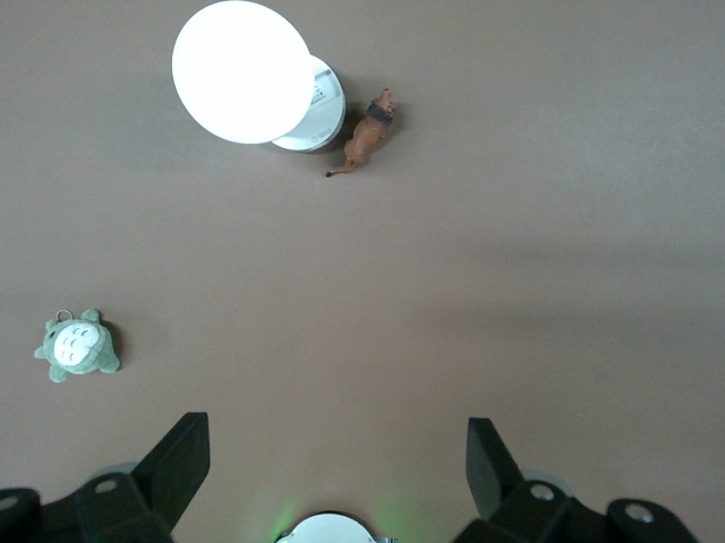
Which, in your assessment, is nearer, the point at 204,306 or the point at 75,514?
the point at 75,514

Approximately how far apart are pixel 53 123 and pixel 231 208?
0.878ft

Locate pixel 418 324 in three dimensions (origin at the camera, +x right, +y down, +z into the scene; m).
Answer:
(0.076, 0.070, 0.640)

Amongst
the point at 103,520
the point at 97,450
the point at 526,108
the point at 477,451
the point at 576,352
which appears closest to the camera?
the point at 103,520

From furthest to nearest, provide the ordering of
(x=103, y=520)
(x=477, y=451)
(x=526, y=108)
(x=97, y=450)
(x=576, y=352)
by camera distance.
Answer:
(x=97, y=450) > (x=576, y=352) > (x=526, y=108) > (x=477, y=451) > (x=103, y=520)

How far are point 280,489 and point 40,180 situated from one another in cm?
58.7

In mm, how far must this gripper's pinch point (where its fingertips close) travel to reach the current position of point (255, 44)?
335

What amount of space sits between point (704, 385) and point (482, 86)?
54.3 centimetres

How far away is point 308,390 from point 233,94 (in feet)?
1.462

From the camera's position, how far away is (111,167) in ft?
1.997

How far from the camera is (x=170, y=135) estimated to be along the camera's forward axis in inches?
23.49

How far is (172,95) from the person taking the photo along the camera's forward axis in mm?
586

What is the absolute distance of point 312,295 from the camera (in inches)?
25.06

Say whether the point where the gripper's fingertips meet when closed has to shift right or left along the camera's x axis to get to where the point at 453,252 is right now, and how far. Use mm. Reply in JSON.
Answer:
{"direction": "right", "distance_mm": 133}

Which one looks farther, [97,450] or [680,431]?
[97,450]

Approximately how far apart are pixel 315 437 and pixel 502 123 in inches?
21.00

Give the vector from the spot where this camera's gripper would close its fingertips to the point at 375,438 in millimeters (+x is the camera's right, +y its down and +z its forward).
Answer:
(25, 190, 517)

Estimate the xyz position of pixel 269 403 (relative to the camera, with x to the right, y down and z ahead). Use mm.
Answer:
(-149, 196, 675)

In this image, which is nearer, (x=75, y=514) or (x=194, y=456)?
(x=75, y=514)

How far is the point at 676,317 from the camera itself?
62.4cm

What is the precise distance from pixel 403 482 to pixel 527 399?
0.235 metres

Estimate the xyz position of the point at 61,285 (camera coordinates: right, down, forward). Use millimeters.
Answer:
(-453, 14, 647)

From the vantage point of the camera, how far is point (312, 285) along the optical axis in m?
0.634

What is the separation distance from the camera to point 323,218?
24.15 inches

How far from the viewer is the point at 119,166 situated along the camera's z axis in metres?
0.608

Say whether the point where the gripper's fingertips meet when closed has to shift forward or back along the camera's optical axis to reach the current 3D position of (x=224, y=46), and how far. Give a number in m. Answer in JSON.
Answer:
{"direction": "forward", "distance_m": 0.194}

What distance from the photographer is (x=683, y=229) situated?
598 mm
